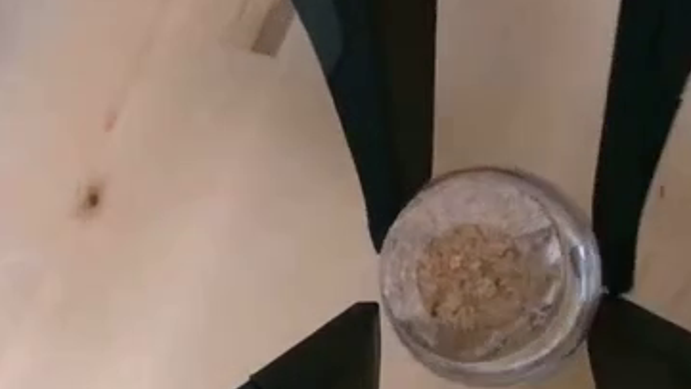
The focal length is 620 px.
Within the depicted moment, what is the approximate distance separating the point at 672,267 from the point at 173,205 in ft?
0.458

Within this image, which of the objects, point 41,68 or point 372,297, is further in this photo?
point 41,68

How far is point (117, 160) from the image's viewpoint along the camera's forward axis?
0.202 metres

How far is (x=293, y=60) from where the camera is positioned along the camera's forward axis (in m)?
0.194

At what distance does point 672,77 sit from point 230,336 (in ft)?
0.426

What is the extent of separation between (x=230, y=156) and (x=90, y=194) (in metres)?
0.046

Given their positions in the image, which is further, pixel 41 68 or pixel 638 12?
pixel 41 68

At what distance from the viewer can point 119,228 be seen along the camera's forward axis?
19.4 centimetres

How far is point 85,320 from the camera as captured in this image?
0.616 ft

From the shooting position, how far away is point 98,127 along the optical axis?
0.208 meters

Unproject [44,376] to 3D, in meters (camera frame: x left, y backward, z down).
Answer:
(0.085, -0.186, 0.052)

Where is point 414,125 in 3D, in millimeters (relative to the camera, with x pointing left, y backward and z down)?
(-13, -117, -13)

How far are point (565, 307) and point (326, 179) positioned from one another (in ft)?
0.322

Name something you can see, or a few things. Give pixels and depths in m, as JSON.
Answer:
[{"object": "cork", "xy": [475, 278], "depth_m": 0.094}]

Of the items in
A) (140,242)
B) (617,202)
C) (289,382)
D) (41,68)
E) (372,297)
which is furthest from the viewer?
(41,68)

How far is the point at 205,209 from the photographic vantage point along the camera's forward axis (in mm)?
187

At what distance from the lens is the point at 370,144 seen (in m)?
0.110

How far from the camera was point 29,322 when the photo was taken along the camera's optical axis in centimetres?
19.3
